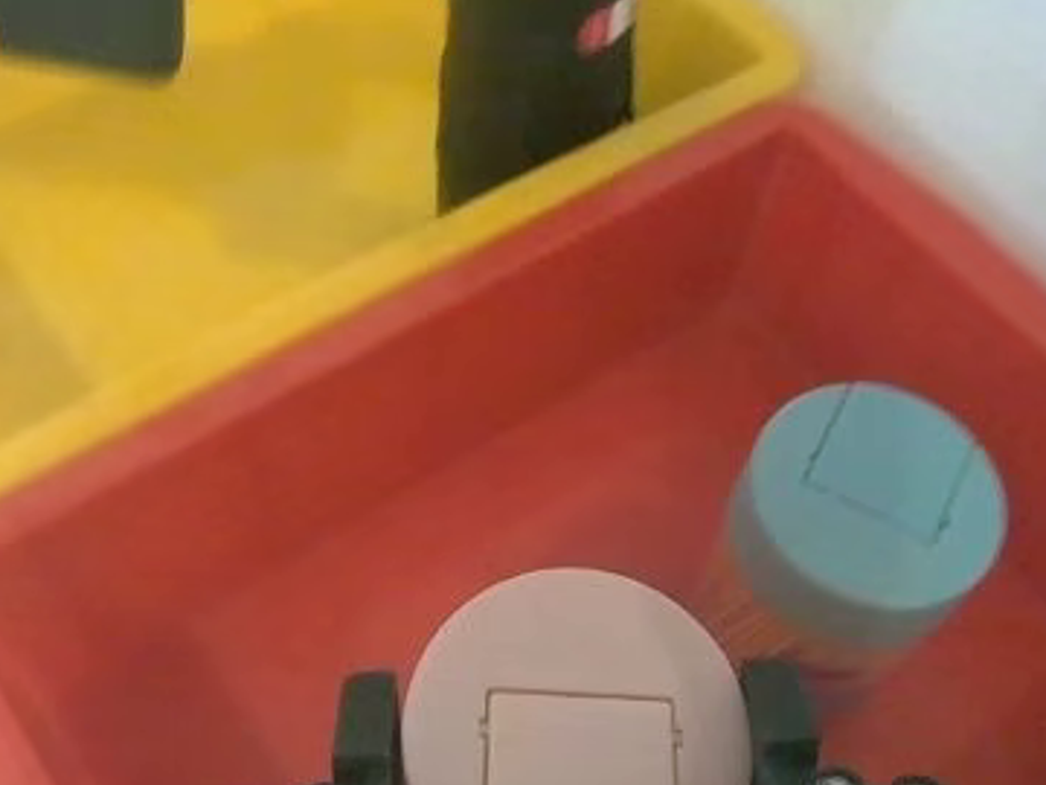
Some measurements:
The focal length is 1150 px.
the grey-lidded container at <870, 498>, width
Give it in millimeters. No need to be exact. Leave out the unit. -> 48
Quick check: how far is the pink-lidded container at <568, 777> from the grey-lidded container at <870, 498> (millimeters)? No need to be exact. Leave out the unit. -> 89
